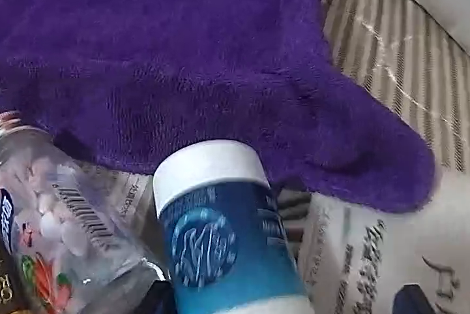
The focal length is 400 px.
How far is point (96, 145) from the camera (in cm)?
13.8
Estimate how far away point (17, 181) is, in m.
0.099
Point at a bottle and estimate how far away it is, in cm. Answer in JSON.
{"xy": [240, 279], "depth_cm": 9.2}
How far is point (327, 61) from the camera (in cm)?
13.0
